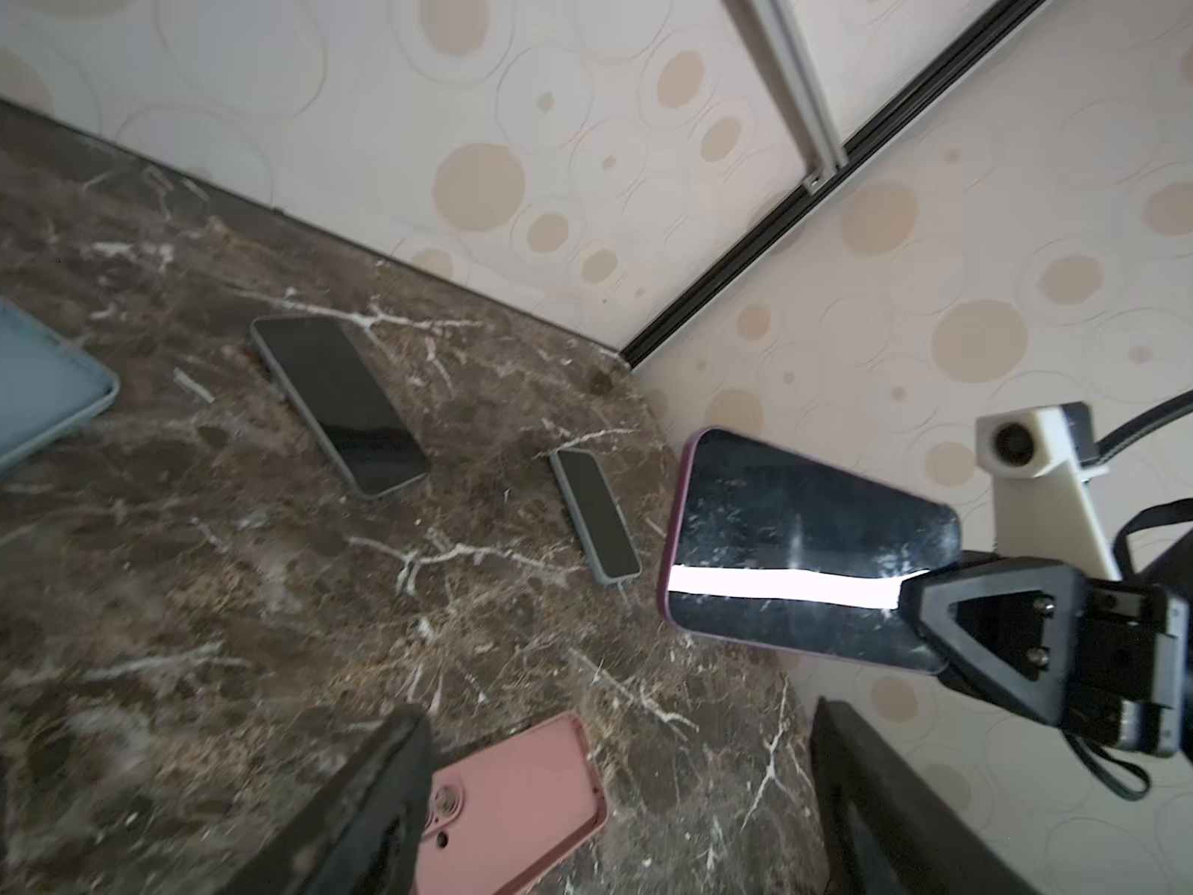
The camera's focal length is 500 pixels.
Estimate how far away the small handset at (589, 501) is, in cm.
51.7
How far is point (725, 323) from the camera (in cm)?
86.2
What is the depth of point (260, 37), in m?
0.374
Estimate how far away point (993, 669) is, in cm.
21.3
